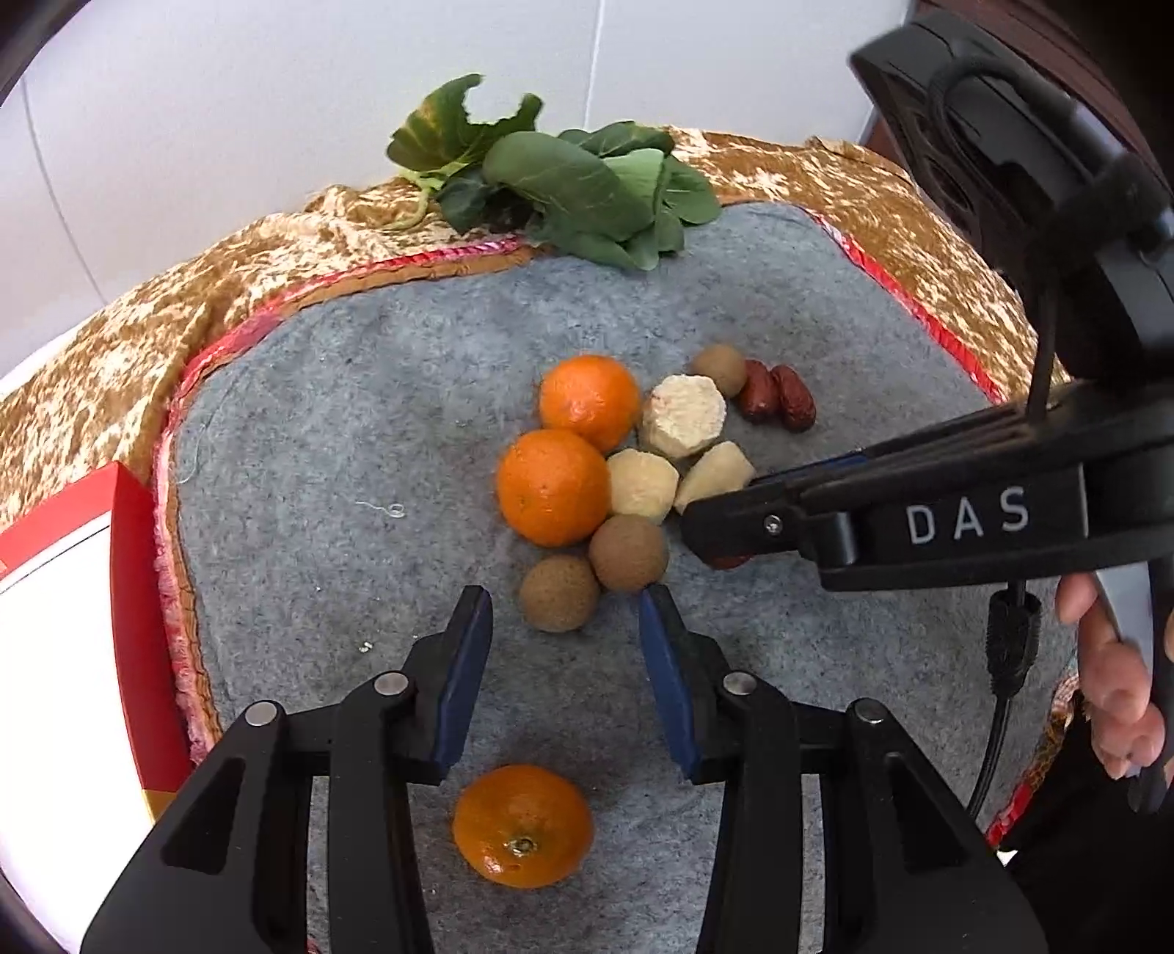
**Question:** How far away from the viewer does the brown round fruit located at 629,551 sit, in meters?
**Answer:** 0.123 meters.

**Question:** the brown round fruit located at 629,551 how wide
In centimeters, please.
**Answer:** I'd say 2.3 centimeters.

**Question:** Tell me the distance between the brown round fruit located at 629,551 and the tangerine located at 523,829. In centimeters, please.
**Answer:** Just about 7.8 centimeters.

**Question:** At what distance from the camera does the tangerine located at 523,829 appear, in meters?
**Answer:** The depth is 0.079 meters.

